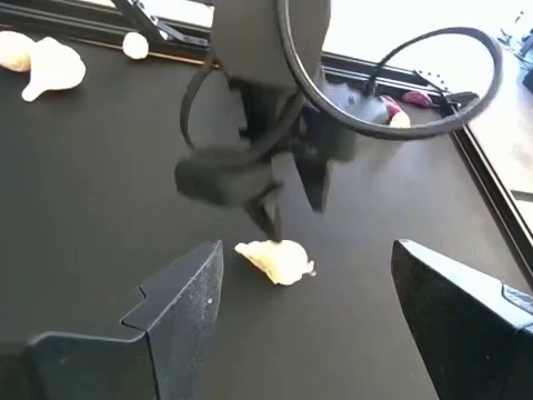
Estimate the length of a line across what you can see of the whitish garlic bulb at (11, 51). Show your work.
Actual size ≈ 4.2 cm
Endpoints: (9, 69), (15, 33)
Size in the image = √((15 − 9)² + (69 − 33)²) = 36 px
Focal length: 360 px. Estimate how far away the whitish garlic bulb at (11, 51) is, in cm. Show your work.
Depth = focal length × actual size / size in the image = 360 × 4.2 / 36 = 42.0 cm
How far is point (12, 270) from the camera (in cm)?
30.0
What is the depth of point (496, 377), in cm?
6.4
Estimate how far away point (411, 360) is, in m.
0.345
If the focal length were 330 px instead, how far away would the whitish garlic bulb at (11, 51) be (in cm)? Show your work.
Depth = focal length × actual size / size in the image = 330 × 4.2 / 36 = 38.5 cm
